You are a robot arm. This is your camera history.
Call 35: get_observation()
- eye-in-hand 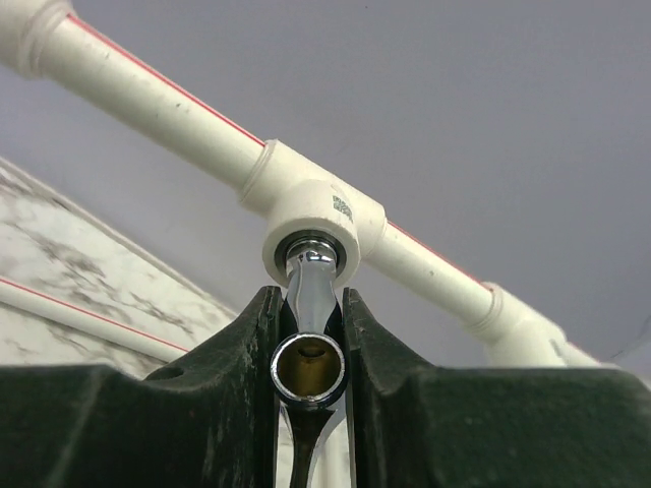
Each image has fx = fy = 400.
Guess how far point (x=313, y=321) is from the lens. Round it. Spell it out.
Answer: Twelve centimetres
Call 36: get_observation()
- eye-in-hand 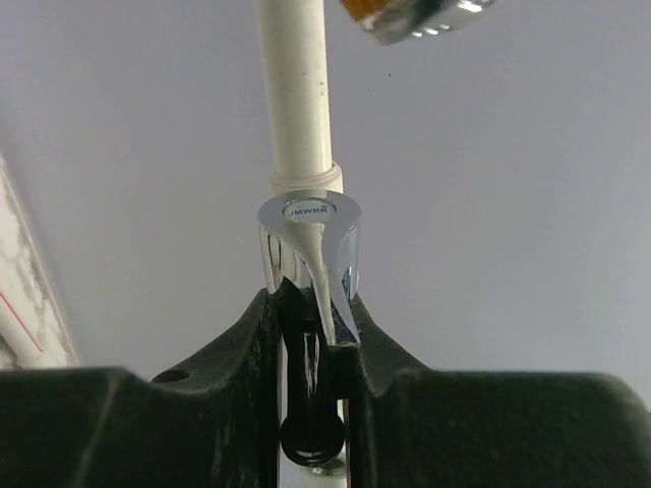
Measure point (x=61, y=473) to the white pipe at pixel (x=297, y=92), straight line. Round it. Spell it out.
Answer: Thirteen centimetres
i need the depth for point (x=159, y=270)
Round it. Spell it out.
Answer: Fifty-six centimetres
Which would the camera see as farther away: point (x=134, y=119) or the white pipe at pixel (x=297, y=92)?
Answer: Point (x=134, y=119)
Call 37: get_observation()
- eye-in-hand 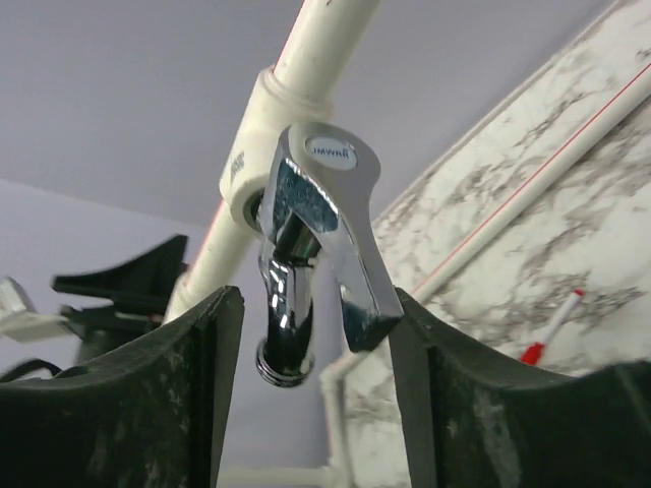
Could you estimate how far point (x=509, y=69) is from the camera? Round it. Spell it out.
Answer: Fifty-five centimetres
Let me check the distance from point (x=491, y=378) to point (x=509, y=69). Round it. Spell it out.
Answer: Sixty centimetres
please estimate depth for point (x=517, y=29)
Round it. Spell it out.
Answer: Fifty centimetres
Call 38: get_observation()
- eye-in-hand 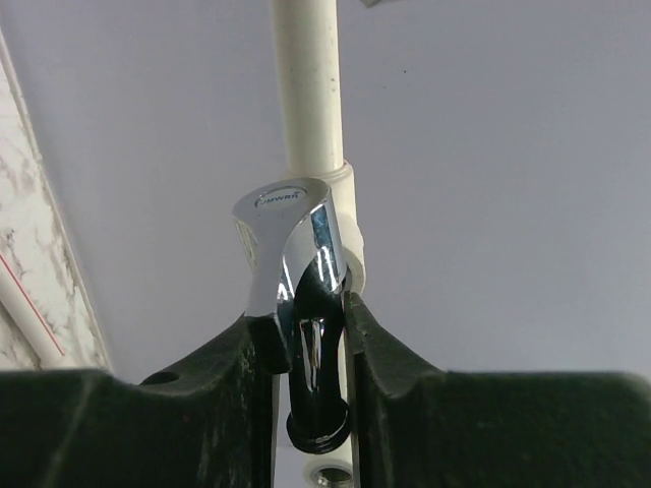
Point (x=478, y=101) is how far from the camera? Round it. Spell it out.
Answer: Fifty centimetres
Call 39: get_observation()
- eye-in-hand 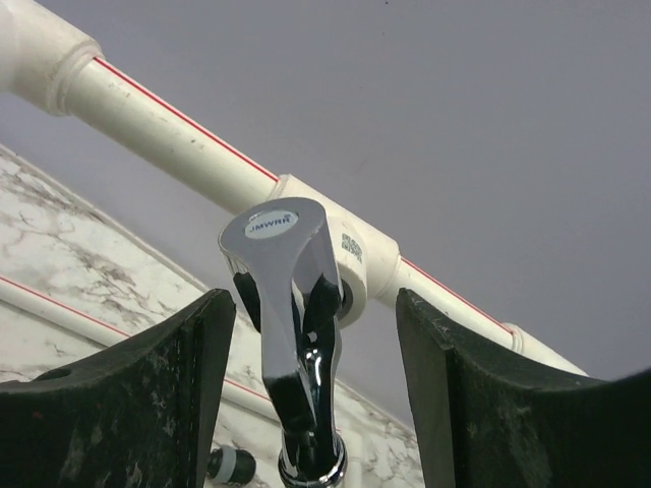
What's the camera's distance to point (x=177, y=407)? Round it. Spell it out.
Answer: Nine centimetres
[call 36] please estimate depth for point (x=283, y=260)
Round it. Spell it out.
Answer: Eleven centimetres
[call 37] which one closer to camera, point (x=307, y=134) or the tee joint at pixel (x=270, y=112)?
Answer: Point (x=307, y=134)
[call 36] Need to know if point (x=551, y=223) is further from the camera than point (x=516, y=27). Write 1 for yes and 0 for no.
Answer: 1
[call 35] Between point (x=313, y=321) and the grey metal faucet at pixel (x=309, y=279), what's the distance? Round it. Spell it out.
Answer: Two centimetres
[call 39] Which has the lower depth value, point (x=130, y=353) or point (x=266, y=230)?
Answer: Point (x=130, y=353)
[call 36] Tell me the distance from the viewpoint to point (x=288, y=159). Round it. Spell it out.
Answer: Fifteen centimetres
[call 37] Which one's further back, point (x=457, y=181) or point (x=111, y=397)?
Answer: Point (x=457, y=181)
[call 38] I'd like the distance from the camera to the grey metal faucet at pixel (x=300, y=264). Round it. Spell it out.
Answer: Eleven centimetres
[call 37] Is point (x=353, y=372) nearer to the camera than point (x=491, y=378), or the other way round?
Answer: Point (x=491, y=378)
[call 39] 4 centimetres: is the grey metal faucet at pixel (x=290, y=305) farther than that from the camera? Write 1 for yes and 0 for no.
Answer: 1
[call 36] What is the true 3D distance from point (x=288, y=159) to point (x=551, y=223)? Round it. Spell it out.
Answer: Fifty-two centimetres
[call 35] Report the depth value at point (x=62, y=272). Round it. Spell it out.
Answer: Fifty-one centimetres
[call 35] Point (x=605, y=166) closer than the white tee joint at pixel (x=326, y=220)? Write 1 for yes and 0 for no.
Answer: 0
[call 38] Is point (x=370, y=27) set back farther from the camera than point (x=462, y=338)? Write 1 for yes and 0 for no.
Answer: 0
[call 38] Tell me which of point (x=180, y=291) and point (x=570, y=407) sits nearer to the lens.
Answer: Point (x=570, y=407)
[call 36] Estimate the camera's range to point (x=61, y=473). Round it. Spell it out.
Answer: Three centimetres
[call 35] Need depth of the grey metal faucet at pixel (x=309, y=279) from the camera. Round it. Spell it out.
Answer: Thirteen centimetres
